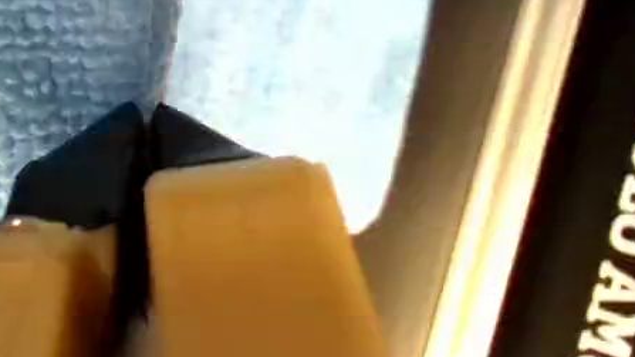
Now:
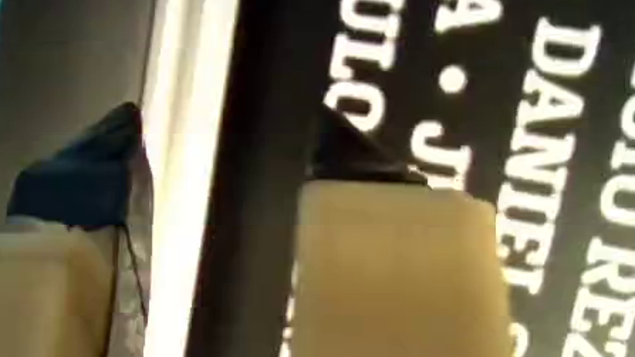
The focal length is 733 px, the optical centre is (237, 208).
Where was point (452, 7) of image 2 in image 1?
out of view
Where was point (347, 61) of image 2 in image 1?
[634, 197]
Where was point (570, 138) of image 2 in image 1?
out of view
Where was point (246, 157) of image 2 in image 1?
[537, 265]
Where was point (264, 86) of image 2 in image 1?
[559, 210]
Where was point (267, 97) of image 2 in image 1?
[560, 220]
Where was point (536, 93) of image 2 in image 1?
out of view
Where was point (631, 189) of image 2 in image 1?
out of view
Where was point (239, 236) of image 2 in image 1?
[524, 329]
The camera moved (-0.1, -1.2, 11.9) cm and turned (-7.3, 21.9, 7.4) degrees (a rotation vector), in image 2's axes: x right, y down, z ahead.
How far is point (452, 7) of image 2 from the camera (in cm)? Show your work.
Same point in image 1: out of view, so can't triangulate
Depth by eye ≈ 33.6 cm
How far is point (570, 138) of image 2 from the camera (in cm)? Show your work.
Same point in image 1: out of view, so can't triangulate
Depth by eye ≈ 33.3 cm
